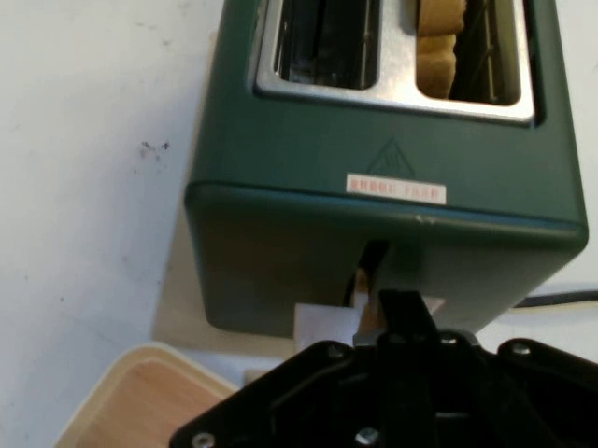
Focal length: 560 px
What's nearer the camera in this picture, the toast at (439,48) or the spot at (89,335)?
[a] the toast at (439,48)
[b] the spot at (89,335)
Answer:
[a]
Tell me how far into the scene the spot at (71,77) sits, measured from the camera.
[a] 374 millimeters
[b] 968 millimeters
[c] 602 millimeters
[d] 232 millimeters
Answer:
[a]
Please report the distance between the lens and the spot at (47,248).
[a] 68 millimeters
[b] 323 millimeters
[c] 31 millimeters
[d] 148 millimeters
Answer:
[b]
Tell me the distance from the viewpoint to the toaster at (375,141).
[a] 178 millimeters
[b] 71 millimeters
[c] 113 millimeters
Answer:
[a]
